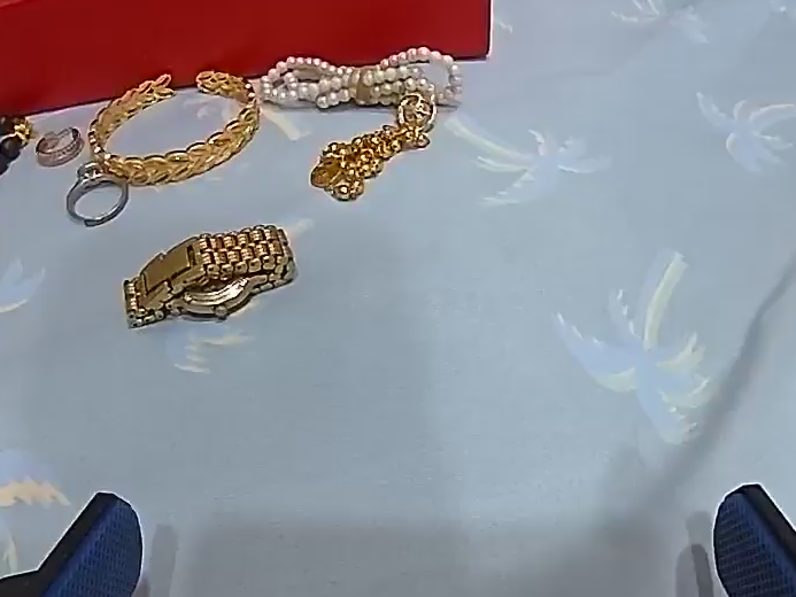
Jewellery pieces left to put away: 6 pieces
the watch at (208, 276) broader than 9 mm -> Yes
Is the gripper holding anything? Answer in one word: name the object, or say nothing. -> Nothing
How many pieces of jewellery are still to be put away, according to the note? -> 6 pieces
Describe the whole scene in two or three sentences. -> Several pieces of jewellery, including a gold-coloured watch, an open bangle, rings and a string of white beads, lie on a pale blue cloth with a palm tree pattern. A red object with a straight edge sits behind them at the top left. Two dark blue gripper fingertips show at the bottom corners.
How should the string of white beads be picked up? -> Gently, without pulling the strands
